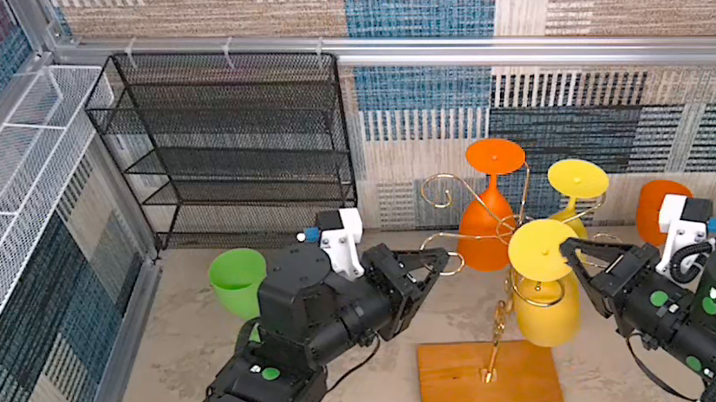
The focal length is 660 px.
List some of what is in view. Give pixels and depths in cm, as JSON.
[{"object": "black mesh shelf rack", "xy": [209, 141], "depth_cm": 111.5}]
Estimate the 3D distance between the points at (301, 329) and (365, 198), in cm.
67.0
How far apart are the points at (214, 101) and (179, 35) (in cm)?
11.6
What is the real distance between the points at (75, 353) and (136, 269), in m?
0.26
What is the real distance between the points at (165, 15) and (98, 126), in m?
0.19
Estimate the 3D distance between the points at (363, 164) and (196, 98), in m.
0.29
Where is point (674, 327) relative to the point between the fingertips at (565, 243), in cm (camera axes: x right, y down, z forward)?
8.2, 8.4, -9.5
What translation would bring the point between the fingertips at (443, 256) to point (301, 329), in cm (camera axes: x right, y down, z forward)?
-12.5, 7.4, -15.9
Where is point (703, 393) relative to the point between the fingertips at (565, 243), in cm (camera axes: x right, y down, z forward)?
8.4, 13.6, -15.5
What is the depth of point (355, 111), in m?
1.08
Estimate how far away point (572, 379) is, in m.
1.04
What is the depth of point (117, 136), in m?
1.09
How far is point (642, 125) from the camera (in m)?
1.13
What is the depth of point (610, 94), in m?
1.07
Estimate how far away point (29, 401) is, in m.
0.90
